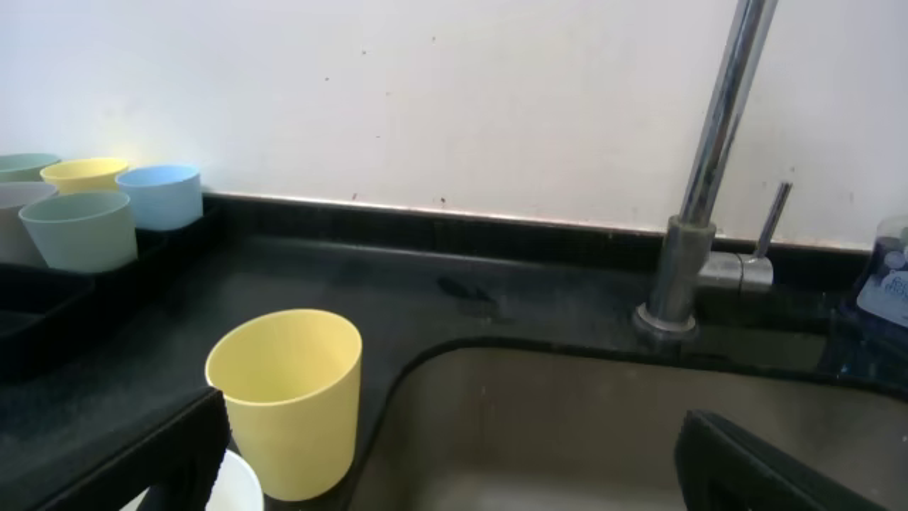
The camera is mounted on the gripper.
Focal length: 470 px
### Project the fingertip-to-faucet at (695, 267) vector onto the approach axis: how long is it?
261 mm

### Measure the gap from the fingertips to the yellow cup at (281, 366).
204 mm

### Work out how far left or right the faucet at (695, 267) is from the claw.
193 mm to the right

